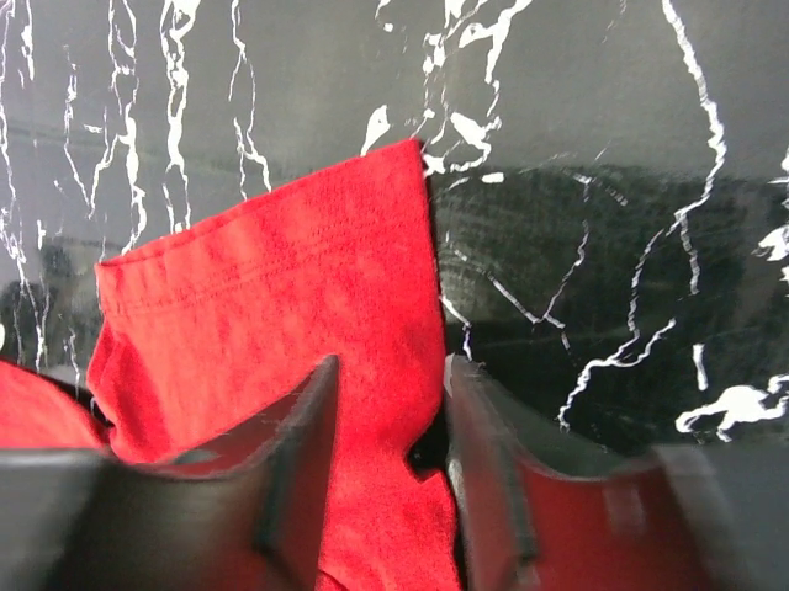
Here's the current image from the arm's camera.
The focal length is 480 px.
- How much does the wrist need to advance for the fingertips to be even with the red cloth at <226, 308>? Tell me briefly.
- The red cloth at <226, 308> is 0.048 metres ahead.
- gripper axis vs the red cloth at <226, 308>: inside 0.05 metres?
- no
